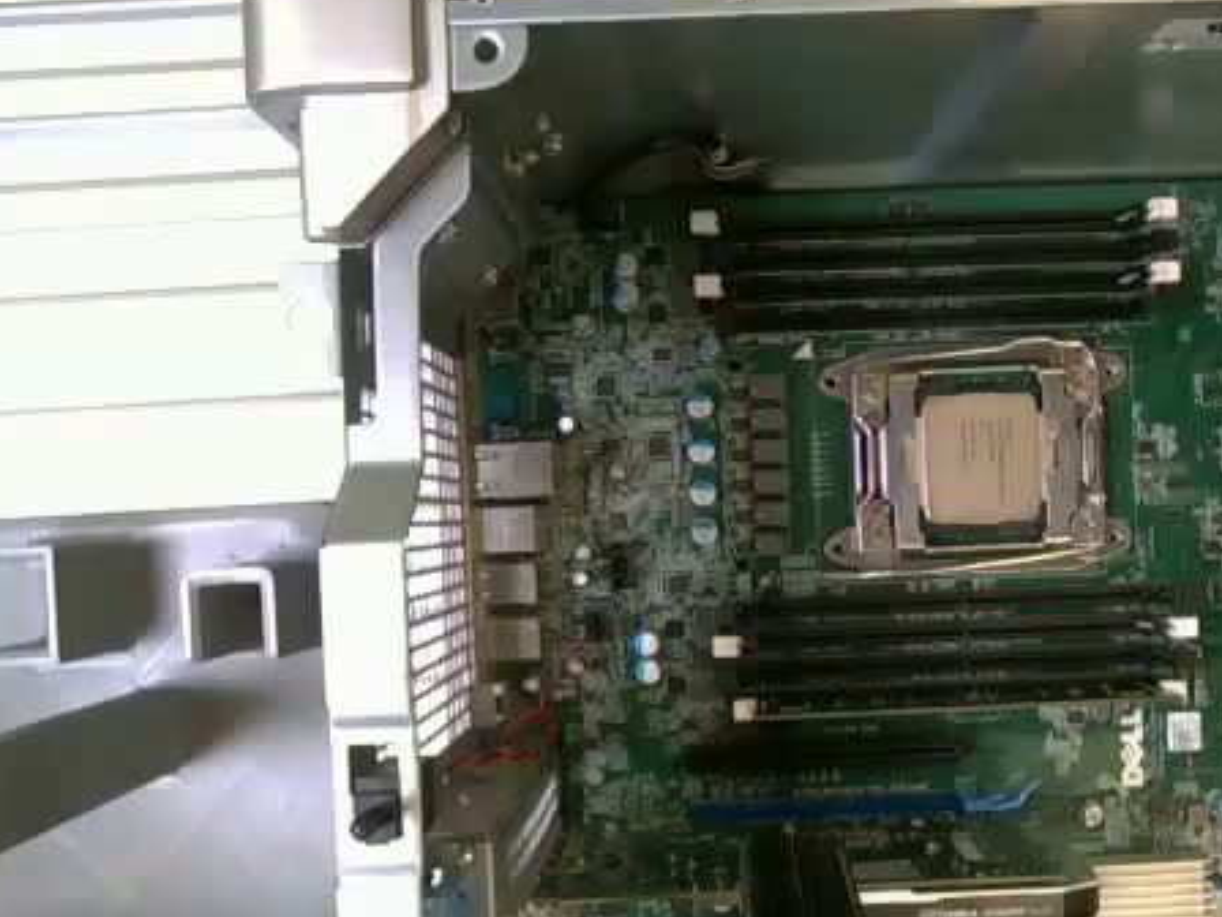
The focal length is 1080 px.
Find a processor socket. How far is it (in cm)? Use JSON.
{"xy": [977, 438], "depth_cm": 35.2}
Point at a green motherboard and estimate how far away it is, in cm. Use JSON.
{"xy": [1166, 779], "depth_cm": 36.1}
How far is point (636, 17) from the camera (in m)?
0.220
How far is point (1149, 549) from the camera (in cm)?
35.9
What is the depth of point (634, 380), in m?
0.359
